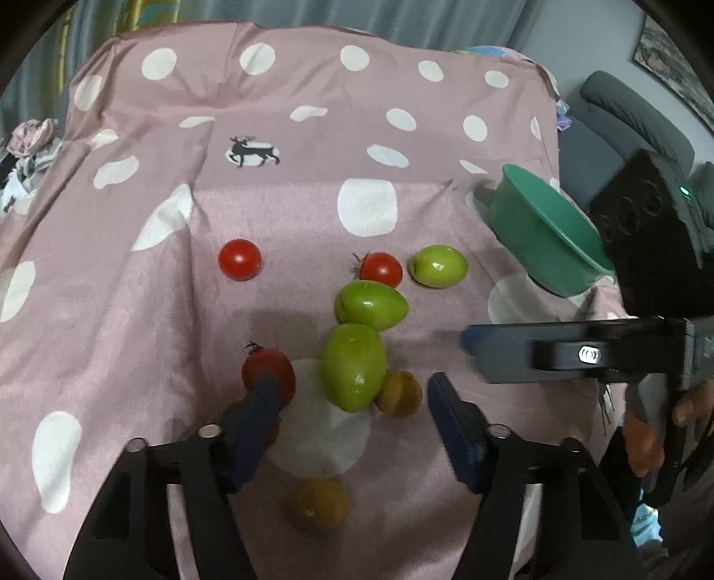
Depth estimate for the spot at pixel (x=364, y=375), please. About 132 mm.
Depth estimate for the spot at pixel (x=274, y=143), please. About 312 mm.
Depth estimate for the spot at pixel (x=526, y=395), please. About 174 mm.
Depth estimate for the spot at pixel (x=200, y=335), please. About 142 mm.
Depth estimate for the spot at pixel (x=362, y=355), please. About 136 mm.
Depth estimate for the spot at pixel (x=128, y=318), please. About 123 mm.
